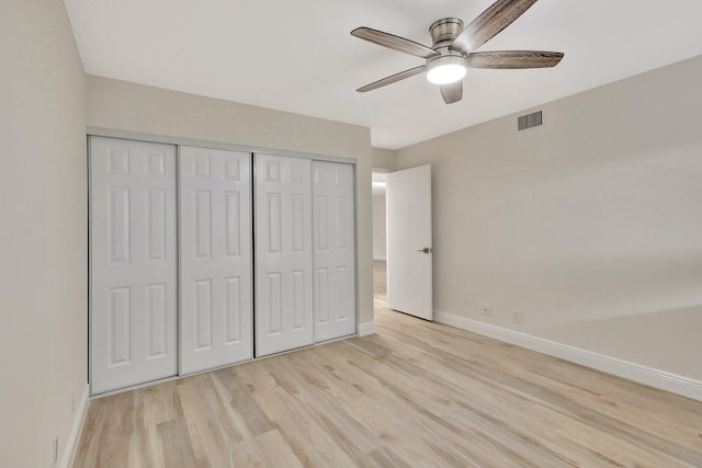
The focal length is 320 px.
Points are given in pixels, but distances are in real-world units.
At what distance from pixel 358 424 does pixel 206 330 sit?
1.64 meters

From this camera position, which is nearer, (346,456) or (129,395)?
(346,456)

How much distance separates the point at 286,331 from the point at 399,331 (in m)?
1.47

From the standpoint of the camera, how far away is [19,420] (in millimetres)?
1059

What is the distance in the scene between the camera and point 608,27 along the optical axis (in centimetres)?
201

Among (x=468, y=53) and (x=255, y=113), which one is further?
(x=255, y=113)

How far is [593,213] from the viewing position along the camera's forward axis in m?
2.97

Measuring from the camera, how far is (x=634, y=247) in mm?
2732

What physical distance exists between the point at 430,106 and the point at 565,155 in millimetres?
1390

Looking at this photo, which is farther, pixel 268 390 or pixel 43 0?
pixel 268 390

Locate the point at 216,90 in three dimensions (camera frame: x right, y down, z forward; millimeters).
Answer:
(-1177, -1259, 2826)

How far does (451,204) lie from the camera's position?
4309 millimetres

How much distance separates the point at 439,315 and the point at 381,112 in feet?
9.09

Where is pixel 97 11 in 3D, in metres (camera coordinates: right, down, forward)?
(-1.42, -1.25, 1.81)

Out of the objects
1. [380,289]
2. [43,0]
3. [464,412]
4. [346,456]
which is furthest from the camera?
[380,289]

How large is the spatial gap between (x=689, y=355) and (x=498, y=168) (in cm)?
229

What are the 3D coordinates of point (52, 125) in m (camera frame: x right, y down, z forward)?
(-1.43, -0.52, 1.54)

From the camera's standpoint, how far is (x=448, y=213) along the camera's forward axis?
14.3ft

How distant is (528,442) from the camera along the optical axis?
1.95 metres

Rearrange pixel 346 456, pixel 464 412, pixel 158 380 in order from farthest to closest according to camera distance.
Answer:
1. pixel 158 380
2. pixel 464 412
3. pixel 346 456

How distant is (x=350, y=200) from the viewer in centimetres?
385

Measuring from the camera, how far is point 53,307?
152 cm

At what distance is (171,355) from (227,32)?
8.45ft
